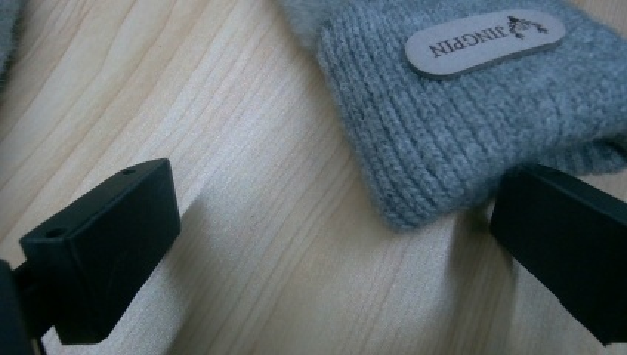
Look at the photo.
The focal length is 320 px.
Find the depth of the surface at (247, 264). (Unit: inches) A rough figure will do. Maybe 4in.
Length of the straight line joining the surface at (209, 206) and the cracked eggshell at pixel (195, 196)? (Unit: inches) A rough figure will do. The camera can't see the cracked eggshell from here.
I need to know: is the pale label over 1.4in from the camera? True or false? True.
